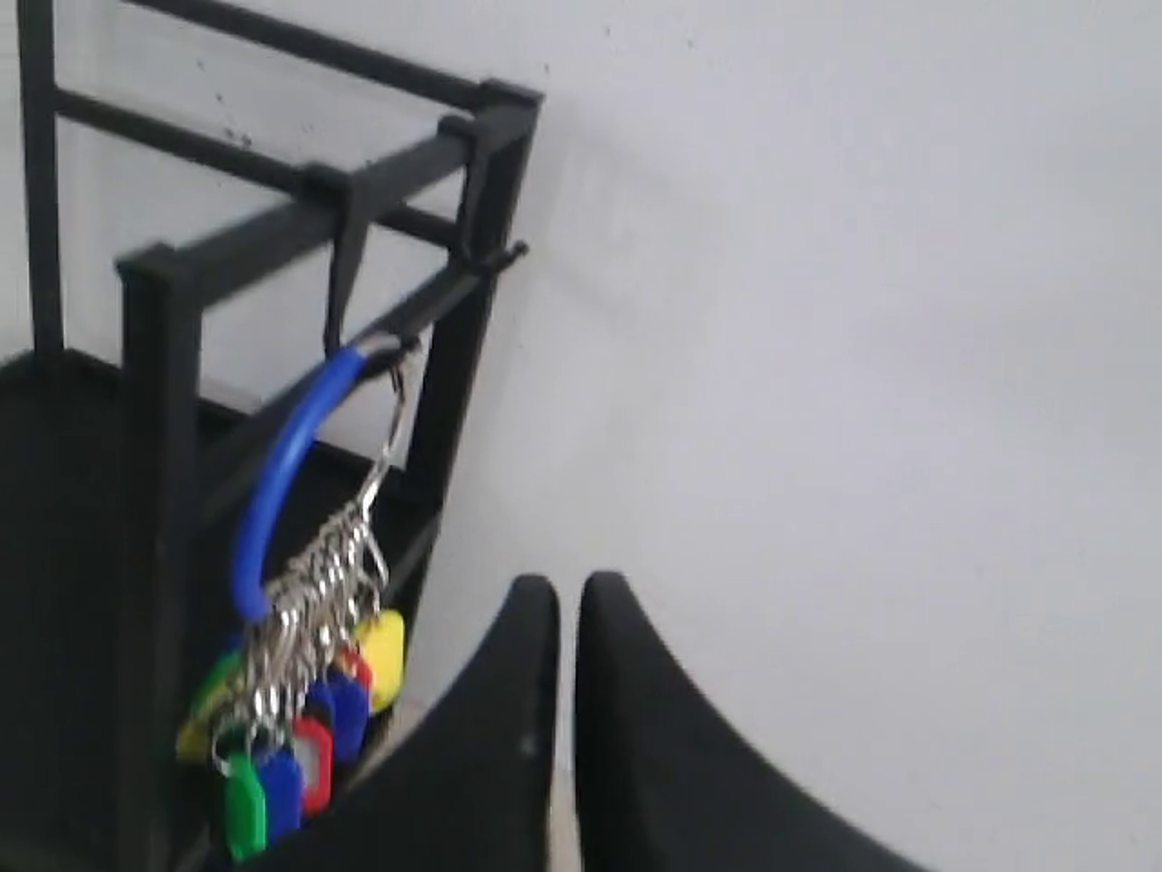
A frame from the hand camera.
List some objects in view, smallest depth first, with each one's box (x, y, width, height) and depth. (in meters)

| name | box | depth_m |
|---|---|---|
| black metal rack | [0, 0, 539, 872] | 0.169 |
| blue plastic hook | [232, 347, 135, 276] | 0.217 |
| silver metal key ring | [209, 710, 40, 69] | 0.254 |
| colorful key tag | [223, 754, 44, 107] | 0.256 |
| colorful key tag | [176, 650, 65, 113] | 0.260 |
| colorful key tag | [258, 748, 47, 97] | 0.263 |
| colorful key tag | [292, 718, 42, 98] | 0.278 |
| colorful key tag | [329, 670, 41, 93] | 0.298 |
| colorful key tag | [358, 610, 47, 104] | 0.315 |

